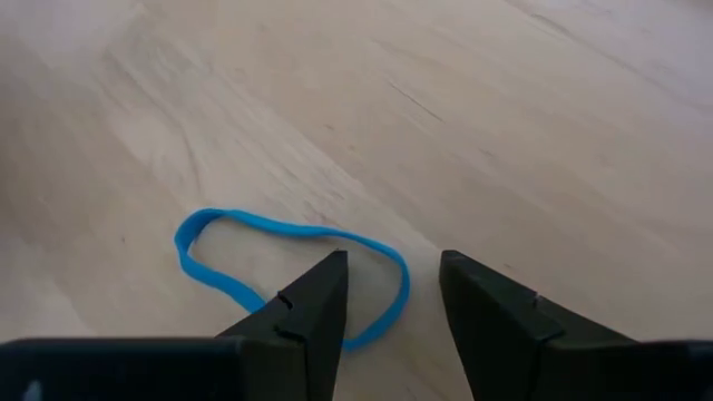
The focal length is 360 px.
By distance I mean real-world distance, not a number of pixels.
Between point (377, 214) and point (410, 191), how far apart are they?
0.014 m

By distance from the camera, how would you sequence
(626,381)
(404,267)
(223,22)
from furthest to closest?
(223,22) → (404,267) → (626,381)

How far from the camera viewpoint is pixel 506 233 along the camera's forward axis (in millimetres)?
112

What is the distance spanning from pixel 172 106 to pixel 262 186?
0.051 m

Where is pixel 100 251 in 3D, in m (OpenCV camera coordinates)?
(-0.086, 0.016, 0.120)

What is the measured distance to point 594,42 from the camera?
0.131 meters

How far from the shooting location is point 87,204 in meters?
0.126

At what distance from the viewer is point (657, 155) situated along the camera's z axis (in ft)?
0.380

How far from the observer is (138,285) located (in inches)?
4.55

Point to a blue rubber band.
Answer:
(241, 267)

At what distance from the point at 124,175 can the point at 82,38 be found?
7.1cm

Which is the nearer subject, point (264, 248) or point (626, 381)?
point (626, 381)

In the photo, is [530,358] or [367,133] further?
[367,133]

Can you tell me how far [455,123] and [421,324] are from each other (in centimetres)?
6.8

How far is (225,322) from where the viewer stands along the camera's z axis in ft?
0.360

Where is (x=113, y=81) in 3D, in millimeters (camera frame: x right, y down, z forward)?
(-97, -48, 143)

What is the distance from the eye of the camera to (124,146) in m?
0.133

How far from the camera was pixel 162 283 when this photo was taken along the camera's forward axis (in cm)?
11.5
